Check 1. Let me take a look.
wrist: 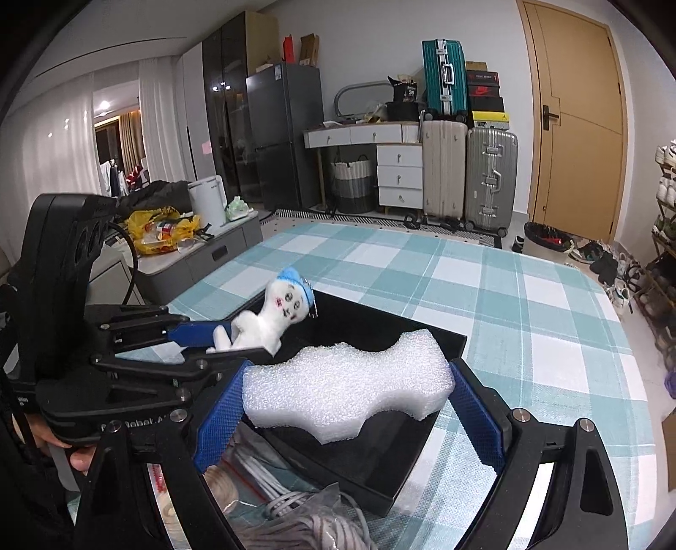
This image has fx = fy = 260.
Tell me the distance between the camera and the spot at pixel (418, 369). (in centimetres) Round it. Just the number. 11
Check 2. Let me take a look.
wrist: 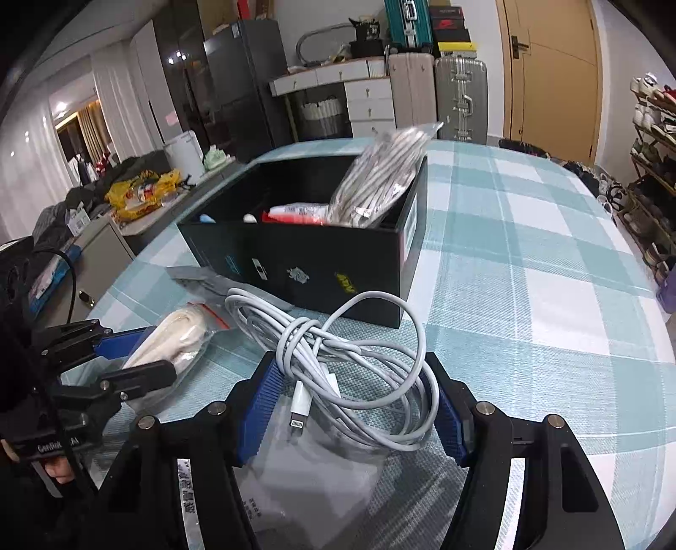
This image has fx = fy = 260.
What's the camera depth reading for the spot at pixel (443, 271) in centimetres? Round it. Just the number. 20
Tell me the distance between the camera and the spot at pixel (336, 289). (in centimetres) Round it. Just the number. 16
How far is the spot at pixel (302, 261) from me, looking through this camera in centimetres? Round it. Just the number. 15
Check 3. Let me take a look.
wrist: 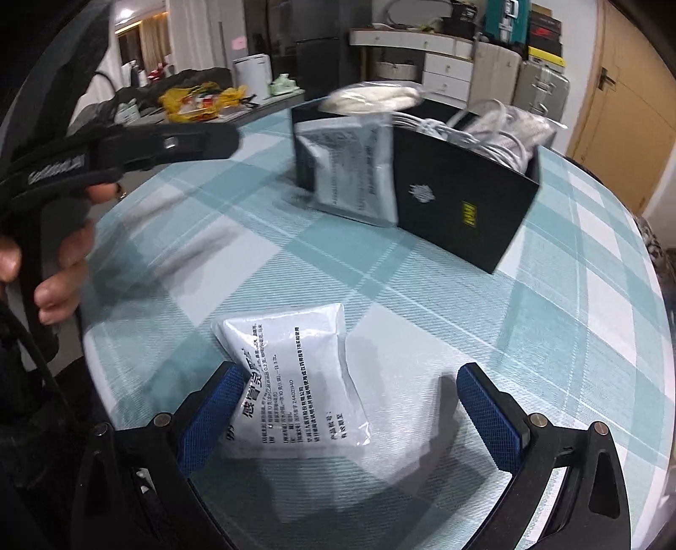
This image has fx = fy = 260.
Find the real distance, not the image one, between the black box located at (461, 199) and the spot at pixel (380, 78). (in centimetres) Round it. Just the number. 212
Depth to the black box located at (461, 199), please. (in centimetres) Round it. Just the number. 14
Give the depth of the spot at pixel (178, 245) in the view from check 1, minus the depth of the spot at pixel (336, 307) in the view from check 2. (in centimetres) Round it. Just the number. 64
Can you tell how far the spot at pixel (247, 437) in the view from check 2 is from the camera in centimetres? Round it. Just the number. 7
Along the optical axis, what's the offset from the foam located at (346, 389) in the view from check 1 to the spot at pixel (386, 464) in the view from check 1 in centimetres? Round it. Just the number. 6
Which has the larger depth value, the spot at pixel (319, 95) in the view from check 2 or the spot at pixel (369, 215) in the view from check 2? spot at pixel (319, 95) in the view from check 2
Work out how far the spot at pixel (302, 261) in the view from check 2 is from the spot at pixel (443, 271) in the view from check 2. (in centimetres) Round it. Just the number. 11
